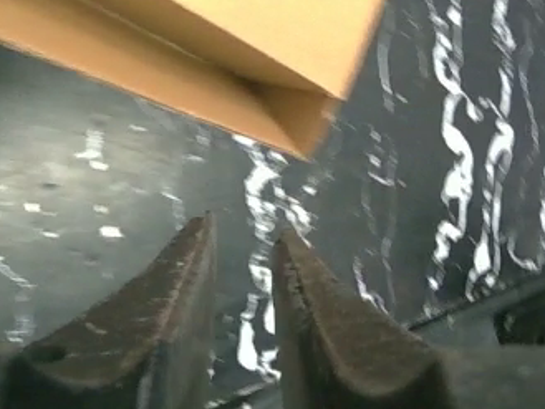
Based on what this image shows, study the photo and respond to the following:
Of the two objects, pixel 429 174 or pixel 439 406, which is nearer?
pixel 439 406

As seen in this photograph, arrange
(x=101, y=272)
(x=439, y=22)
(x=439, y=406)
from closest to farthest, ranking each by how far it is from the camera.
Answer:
(x=439, y=406), (x=101, y=272), (x=439, y=22)

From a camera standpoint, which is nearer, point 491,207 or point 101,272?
point 101,272

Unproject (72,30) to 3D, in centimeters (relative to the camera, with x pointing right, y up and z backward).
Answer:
(-6.1, 5.3, -19.3)

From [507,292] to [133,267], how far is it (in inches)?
10.98

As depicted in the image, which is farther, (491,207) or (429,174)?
(491,207)

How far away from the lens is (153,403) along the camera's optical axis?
60mm

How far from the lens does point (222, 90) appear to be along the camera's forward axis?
0.236m

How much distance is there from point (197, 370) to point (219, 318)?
207mm

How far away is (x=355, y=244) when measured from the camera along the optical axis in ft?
1.135

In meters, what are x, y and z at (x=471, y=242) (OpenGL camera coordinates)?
(0.122, -0.023, -0.407)

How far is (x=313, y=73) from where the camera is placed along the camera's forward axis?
0.723ft

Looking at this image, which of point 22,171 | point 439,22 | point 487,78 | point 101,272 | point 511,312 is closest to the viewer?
point 22,171

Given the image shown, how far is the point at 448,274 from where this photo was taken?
0.401m

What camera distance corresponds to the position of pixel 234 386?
1.052ft

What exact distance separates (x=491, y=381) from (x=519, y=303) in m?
0.452

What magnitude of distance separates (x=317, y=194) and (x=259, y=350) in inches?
3.20

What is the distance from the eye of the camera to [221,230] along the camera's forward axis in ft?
0.962

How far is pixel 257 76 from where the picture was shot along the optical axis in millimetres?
242

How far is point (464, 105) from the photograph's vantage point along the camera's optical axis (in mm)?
373

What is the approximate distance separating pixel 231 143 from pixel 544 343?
30.0 centimetres

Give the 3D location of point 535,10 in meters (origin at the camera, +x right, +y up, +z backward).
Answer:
(0.161, 0.119, -0.393)

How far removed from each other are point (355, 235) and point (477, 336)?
0.148m
